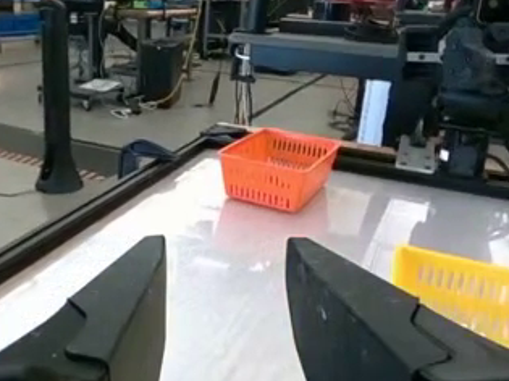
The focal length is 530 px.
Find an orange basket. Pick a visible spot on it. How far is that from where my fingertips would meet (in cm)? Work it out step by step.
Where the fingertips would meet: at (229, 260), depth ≈ 11.0 cm
Orange basket: at (267, 180), depth ≈ 59.8 cm
Forward = object depth - fingertip depth = 59.8 - 11.0 = 48.8 cm
Right of the fingertips ≈ 8.9 cm
Down from the fingertips ≈ -0.6 cm
Total distance = √(forward² + right² + down²) = √(48.8² + 8.9² + (-0.6)²) = 49.6 cm
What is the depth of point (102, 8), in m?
4.664
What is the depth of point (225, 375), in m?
0.340
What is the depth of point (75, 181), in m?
3.078
